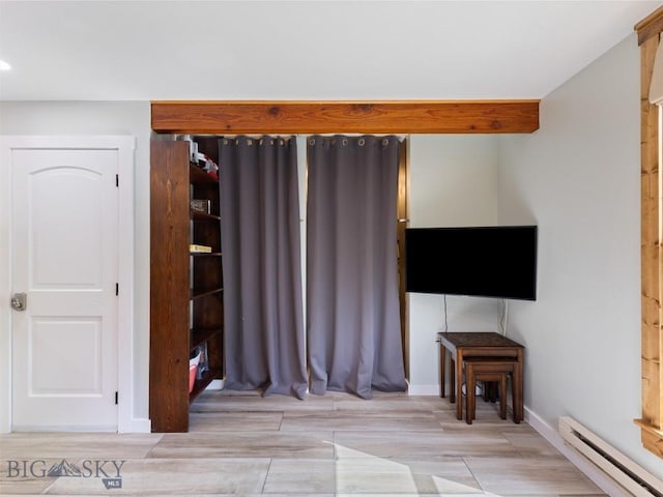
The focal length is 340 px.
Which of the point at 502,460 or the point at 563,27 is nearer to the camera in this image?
the point at 563,27

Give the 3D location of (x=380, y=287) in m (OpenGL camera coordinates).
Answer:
(0.44, -0.35, -3.08)

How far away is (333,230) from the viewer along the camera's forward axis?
3.10m

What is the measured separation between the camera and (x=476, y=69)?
6.64ft

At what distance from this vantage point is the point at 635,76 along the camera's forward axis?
1671 mm

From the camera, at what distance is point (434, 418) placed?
103 inches

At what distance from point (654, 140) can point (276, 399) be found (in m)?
3.00

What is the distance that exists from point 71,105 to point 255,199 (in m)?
1.45

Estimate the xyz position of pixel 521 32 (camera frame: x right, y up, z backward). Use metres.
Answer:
(0.93, 1.05, -1.68)

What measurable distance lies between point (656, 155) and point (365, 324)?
216 cm

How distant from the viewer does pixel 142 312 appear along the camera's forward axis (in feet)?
7.96

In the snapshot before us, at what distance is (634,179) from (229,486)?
263 centimetres

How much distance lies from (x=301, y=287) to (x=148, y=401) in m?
1.42

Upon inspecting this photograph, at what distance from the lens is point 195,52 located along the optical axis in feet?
5.98

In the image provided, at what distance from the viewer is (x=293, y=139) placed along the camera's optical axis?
3051mm

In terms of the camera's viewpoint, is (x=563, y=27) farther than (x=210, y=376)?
No

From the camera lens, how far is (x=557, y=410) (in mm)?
2244

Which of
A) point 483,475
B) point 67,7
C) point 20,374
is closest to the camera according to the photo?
point 67,7

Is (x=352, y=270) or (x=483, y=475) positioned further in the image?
(x=352, y=270)

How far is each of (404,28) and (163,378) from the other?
2.59m

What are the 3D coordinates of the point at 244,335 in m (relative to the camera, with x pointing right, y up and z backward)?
(-0.77, -0.78, -3.06)

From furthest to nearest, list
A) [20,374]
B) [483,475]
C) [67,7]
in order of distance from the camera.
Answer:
[20,374]
[483,475]
[67,7]

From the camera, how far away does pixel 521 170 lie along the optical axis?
2674mm
